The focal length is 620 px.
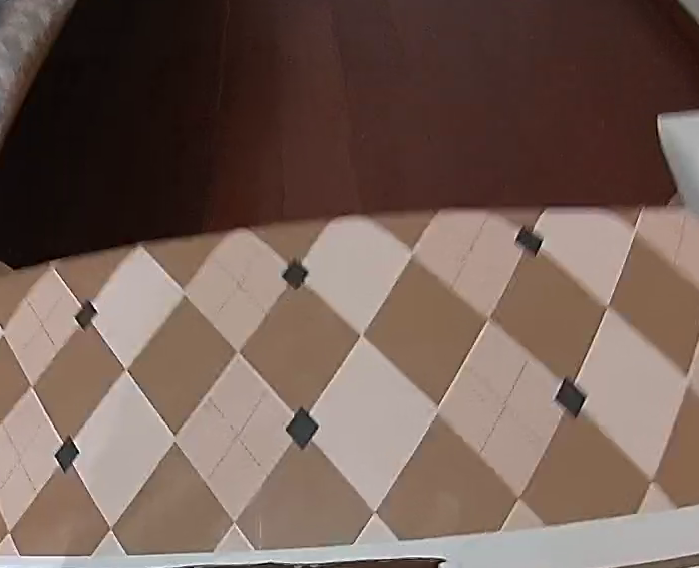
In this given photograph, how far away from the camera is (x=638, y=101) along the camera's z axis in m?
1.026

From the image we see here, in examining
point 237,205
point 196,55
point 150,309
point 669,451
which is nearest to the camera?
point 669,451

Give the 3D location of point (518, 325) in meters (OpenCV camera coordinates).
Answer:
(0.079, 0.016, 0.280)

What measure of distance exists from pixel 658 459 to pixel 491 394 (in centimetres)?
8.0

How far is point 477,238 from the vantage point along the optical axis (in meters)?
0.311

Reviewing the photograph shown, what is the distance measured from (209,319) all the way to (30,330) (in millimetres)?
115

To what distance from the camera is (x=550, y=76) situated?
108.5 centimetres

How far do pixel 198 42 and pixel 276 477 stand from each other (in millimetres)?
1292

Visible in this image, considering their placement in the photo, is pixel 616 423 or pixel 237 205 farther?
pixel 237 205

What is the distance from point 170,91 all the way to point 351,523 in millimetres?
1170

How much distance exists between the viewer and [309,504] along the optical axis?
9.64 inches

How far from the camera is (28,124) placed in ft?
4.228

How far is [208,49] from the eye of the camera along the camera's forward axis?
1302 millimetres

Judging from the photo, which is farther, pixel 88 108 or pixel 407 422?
pixel 88 108

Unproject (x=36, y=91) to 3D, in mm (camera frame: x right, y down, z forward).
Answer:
(-738, -524, 1372)

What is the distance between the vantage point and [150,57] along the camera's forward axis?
1337 mm

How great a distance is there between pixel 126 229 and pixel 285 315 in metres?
0.796

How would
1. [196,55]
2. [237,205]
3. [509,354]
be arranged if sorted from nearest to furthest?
[509,354], [237,205], [196,55]

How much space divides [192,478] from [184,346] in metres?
0.071

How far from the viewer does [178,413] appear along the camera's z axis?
0.917 ft

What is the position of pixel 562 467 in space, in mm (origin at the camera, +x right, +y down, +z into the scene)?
(91, 69, 240)

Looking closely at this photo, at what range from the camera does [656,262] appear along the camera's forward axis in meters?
0.290

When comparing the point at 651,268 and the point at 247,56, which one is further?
the point at 247,56
